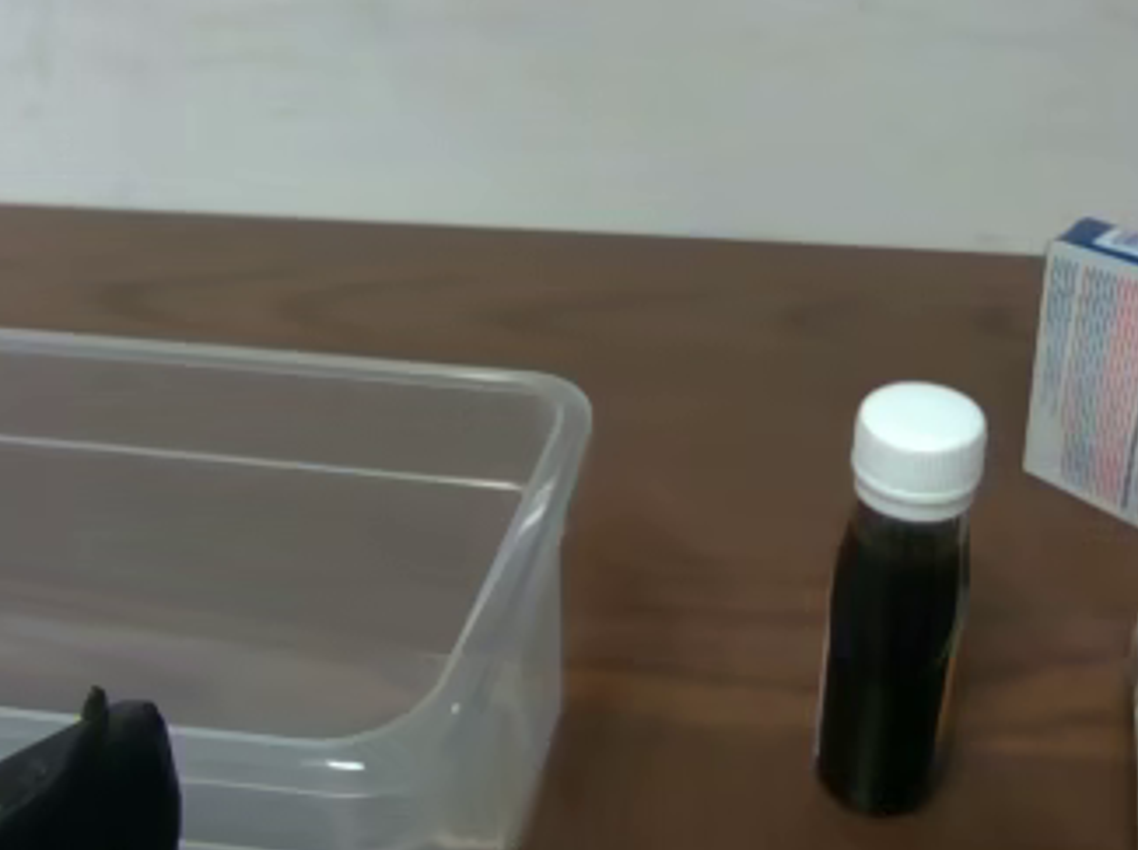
**Question:** Is the white cap located at x=922, y=425 wider than what fits between fingers that open to 64 mm?
A. No
B. Yes
**Answer:** A

**Question:** Without touching the camera, which way should the white cap located at x=922, y=425 be moved sideways so that it's centred horizontally in the frame?
A. left
B. right
**Answer:** A

